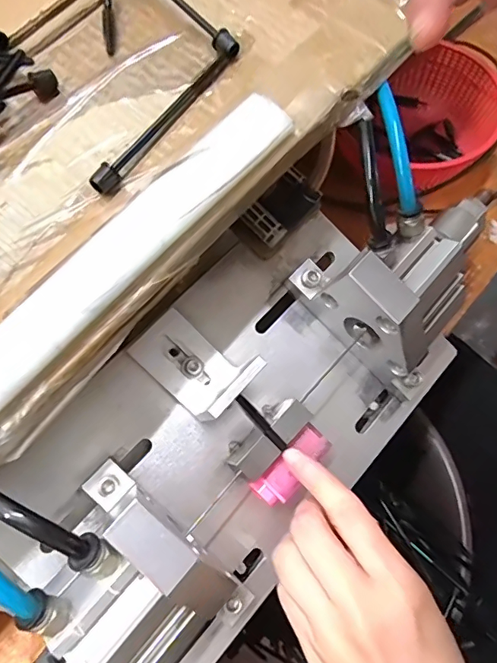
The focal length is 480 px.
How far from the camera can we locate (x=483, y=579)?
42.6 centimetres

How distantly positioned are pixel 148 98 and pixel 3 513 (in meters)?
0.205

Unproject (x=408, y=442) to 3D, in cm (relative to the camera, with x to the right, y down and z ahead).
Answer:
(16.4, 11.4, 49.1)

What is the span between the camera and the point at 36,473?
264mm

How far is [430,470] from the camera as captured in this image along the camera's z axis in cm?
48.3

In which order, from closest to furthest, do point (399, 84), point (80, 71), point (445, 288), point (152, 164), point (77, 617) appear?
1. point (77, 617)
2. point (152, 164)
3. point (80, 71)
4. point (445, 288)
5. point (399, 84)

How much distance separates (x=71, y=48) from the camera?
0.847 ft

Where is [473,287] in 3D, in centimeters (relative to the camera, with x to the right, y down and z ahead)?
(17.1, -3.3, 36.6)

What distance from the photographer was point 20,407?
0.195 metres

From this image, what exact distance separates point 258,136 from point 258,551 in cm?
22.4

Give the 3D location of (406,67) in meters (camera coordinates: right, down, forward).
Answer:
(0.142, -0.237, 0.431)

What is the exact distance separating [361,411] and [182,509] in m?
0.125

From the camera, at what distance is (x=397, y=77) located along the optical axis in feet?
1.438

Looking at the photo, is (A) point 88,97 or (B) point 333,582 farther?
(A) point 88,97

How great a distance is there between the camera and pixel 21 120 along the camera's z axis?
24.6 centimetres

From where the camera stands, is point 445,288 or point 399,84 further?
point 399,84

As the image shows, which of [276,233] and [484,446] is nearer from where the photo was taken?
[276,233]

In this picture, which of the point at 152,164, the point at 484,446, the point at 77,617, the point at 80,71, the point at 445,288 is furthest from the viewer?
the point at 484,446

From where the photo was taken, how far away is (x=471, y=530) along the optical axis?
1.492 ft

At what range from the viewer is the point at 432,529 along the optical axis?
45.5 cm

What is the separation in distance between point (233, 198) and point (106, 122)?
0.260 ft

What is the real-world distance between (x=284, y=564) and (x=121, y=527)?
3.15 inches

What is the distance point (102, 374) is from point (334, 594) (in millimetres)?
163
